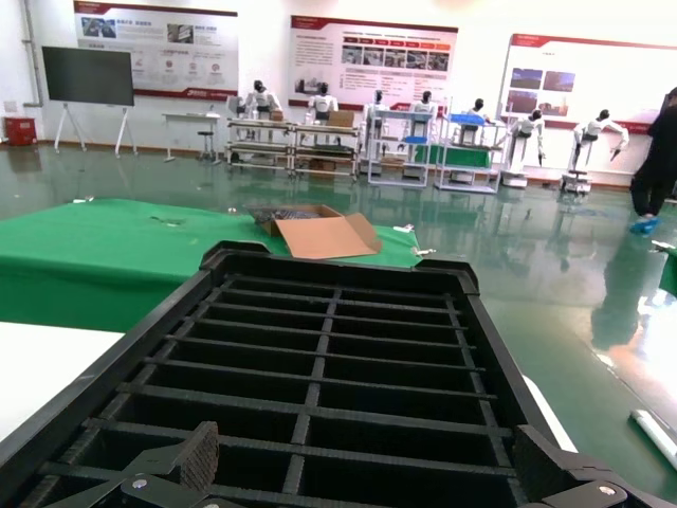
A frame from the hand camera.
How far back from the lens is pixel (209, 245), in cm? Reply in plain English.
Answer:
Looking through the camera, pixel (209, 245) is about 111.6 cm away.
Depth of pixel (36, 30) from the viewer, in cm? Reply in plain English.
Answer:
Pixel (36, 30) sits 660.1 cm from the camera.
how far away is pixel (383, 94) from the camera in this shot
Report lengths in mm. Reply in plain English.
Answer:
Looking through the camera, pixel (383, 94) is about 6859 mm away.
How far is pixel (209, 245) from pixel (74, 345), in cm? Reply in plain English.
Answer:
The real-world distance between pixel (209, 245) and pixel (74, 345) is approximately 55.6 cm.
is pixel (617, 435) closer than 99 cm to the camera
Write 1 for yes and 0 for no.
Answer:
0
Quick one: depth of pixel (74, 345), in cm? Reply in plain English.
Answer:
In camera coordinates, pixel (74, 345) has a depth of 58.4 cm.
